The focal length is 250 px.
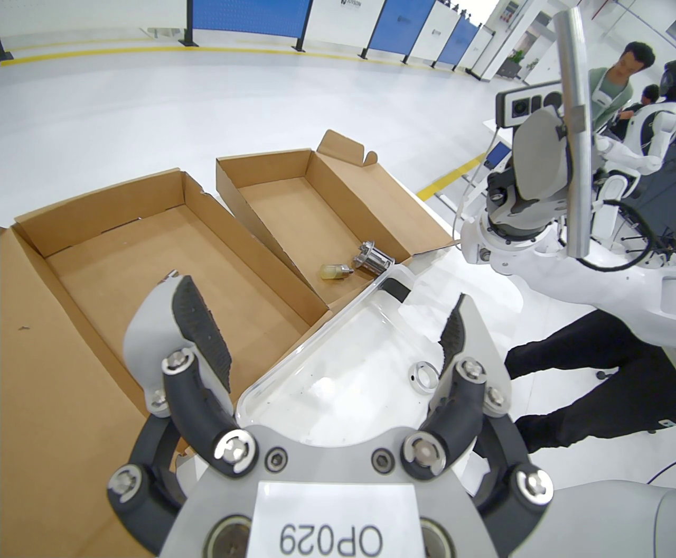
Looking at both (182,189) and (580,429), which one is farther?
(580,429)

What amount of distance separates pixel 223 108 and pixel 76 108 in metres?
0.88

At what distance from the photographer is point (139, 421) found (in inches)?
7.93

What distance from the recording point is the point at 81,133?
122.6 centimetres

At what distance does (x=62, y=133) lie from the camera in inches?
46.58

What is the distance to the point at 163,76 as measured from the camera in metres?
1.75

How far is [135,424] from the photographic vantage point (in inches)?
7.87

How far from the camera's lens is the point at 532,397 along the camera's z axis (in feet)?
4.74

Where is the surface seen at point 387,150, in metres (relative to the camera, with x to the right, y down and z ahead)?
(0.540, -1.236, 2.296)

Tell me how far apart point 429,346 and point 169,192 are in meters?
0.49

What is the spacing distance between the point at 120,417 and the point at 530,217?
0.40m

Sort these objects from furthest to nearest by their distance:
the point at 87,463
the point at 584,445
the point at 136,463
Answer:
the point at 584,445 > the point at 87,463 > the point at 136,463

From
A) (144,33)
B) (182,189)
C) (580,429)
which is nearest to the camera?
(182,189)

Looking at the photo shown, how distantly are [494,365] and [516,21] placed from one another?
760.2 centimetres

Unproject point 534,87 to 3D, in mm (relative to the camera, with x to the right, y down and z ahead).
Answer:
(197, -189, 222)

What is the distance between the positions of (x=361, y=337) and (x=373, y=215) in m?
0.23

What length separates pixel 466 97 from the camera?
451.0 centimetres

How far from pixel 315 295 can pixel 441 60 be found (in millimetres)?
6565

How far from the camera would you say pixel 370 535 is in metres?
0.05

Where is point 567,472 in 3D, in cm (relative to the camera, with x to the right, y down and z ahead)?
(131.5, 102.8, 124.8)

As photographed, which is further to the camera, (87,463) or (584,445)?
(584,445)

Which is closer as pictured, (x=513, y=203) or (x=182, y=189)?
(x=513, y=203)

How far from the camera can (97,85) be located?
1460mm
